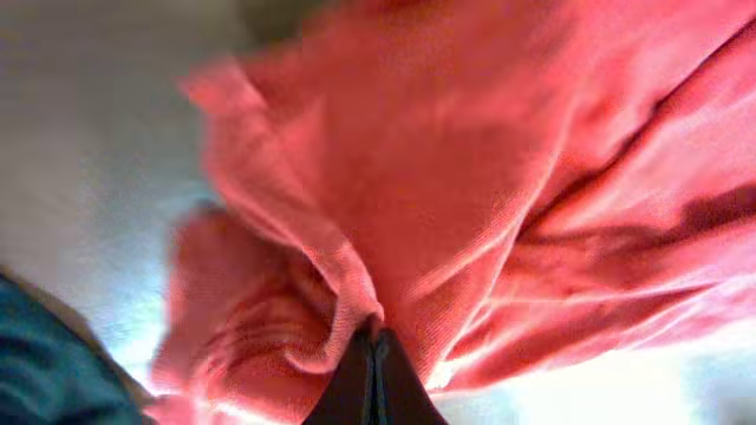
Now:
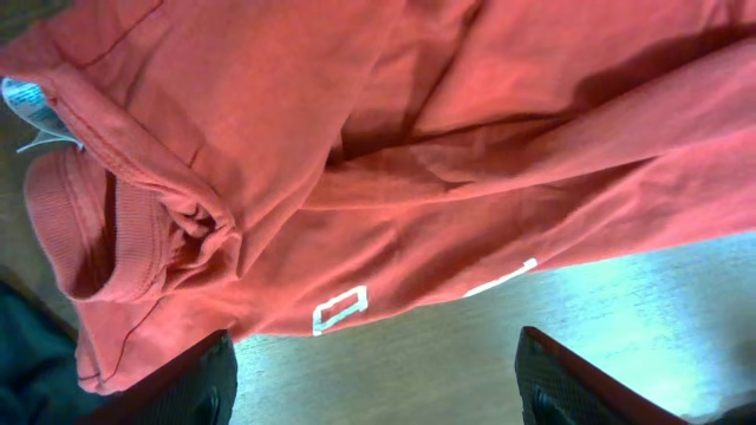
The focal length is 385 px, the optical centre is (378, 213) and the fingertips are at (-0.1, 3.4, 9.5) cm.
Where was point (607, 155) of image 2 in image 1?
[703, 276]
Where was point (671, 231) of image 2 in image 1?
[718, 335]
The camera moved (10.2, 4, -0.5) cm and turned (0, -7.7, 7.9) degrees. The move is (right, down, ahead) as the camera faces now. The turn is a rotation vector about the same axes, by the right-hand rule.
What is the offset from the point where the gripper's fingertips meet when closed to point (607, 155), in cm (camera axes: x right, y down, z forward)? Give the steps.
Match in image 1: (703, 276)
Lens distortion: small
Corrected for the turn = (703, 276) rotated by (0, 7.7, -7.9) degrees = (810, 229)
Shift in x = 810 − 607 = 203 px
Pixels from centre = 810 − 378 = 432 px
Depth = (focal length × move right − pixels from centre × move ahead) / shift = (385 × 10.2 − 432 × (-0.5)) / 203 = (3927 − (-216)) / 203 = 4143 / 203 = 20.4 cm
Right of the camera ≈ 12.3 cm
Down from the camera ≈ -3.1 cm
Offset = (right, down, depth) − fingertips = (12.3, -3.1, 20.4) − (-0.1, 3.4, 9.5) = (12.4, -6.5, 10.9) cm
Between the fingers? no
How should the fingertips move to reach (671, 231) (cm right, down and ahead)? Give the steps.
Match in image 1: (718, 335)
Lens distortion: small
Corrected for the turn = (718, 335) rotated by (0, 7.7, -7.9) degrees = (840, 294)
Shift in x = 840 − 671 = 169 px
Pixels from centre = 840 − 378 = 462 px
Depth = (focal length × move right − pixels from centre × move ahead) / shift = (385 × 10.2 − 462 × (-0.5)) / 169 = (3927 − (-231)) / 169 = 4158 / 169 = 24.6 cm
Right of the camera ≈ 19.0 cm
Down from the camera ≈ 1.2 cm
Offset = (right, down, depth) − fingertips = (19.0, 1.2, 24.6) − (-0.1, 3.4, 9.5) = (19.1, -2.2, 15.1) cm
Between the fingers? no
